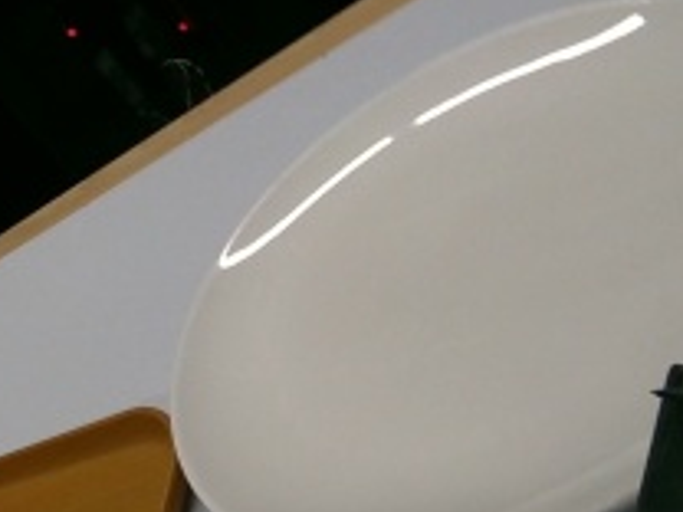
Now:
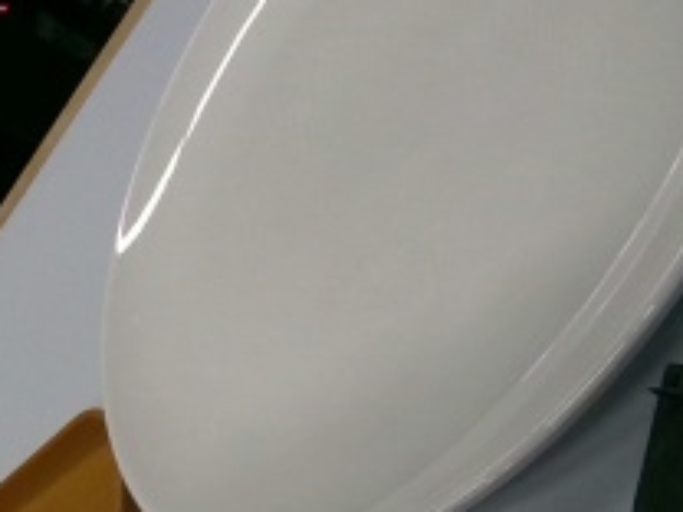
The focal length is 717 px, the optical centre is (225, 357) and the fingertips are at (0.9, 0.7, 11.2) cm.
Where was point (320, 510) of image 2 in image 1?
out of view
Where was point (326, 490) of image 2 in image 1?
out of view
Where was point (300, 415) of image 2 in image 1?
[369, 453]
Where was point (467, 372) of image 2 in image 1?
[542, 452]
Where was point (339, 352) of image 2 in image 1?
[418, 412]
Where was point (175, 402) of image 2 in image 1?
[245, 417]
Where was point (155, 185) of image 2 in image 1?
[263, 233]
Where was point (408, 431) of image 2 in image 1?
[477, 485]
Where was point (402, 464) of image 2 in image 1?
[468, 508]
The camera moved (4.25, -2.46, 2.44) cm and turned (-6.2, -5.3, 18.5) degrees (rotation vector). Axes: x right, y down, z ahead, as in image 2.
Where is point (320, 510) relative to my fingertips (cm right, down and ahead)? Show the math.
Same point in image 1: out of view, so can't triangulate
Depth by eye ≈ 14.2 cm
Right of the camera = (x − centre x) × depth / focal length = (320 − 225) × 14.2 / 717 = 1.9 cm
Down from the camera = (y − centre y) × depth / focal length = (510 − 357) × 14.2 / 717 = 3.0 cm
Offset = (right, down, depth) − fingertips = (1.9, 3.0, 14.2) − (0.9, 0.7, 11.2) = (1.0, 2.3, 3.0) cm
Between the fingers? no
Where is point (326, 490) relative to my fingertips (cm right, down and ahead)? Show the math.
Same point in image 1: out of view, so can't triangulate
Depth by eye ≈ 14.5 cm
Right of the camera = (x − centre x) × depth / focal length = (326 − 225) × 14.5 / 717 = 2.0 cm
Down from the camera = (y − centre y) × depth / focal length = (490 − 357) × 14.5 / 717 = 2.7 cm
Offset = (right, down, depth) − fingertips = (2.0, 2.7, 14.5) − (0.9, 0.7, 11.2) = (1.1, 2.0, 3.3) cm
Between the fingers? no
